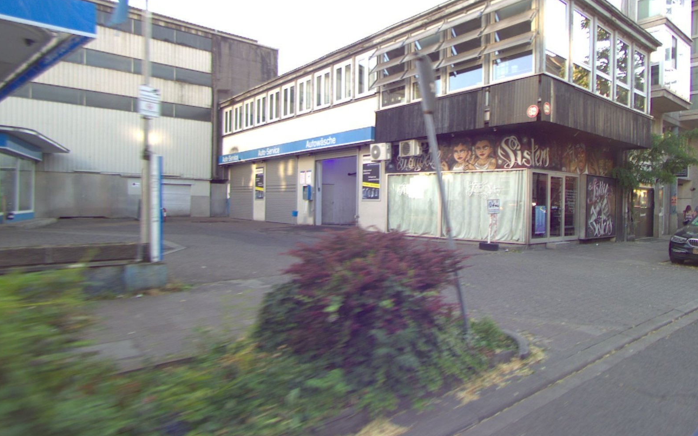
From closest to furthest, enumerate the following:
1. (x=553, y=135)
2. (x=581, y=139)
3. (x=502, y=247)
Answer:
(x=502, y=247) < (x=553, y=135) < (x=581, y=139)

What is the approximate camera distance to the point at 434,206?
15.2m

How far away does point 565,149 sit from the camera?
1403 centimetres

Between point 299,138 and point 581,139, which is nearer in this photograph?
point 581,139

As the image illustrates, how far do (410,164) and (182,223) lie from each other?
36.2ft

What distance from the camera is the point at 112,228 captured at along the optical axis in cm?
1685

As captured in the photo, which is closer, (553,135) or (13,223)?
(553,135)

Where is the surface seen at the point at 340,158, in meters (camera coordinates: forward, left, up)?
(21.83, 0.40, 2.85)

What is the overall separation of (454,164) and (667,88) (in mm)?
9817

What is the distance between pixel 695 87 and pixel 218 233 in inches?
926

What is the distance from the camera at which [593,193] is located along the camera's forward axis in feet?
49.3

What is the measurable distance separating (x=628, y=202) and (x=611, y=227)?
6.08ft

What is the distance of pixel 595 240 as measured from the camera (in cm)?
1573

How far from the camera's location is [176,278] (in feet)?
21.9

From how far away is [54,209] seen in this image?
74.0ft

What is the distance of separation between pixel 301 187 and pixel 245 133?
6.09m

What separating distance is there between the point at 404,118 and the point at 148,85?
32.5 feet

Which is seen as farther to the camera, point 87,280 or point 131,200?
point 131,200

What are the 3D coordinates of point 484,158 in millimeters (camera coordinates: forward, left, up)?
(13808, -4325, 1826)

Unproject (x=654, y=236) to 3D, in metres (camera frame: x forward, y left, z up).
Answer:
(18.81, -13.39, -0.78)

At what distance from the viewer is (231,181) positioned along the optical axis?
27.7 metres

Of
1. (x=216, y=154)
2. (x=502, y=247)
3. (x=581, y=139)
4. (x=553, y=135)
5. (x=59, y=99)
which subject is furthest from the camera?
(x=216, y=154)

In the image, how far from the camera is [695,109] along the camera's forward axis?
21.1m
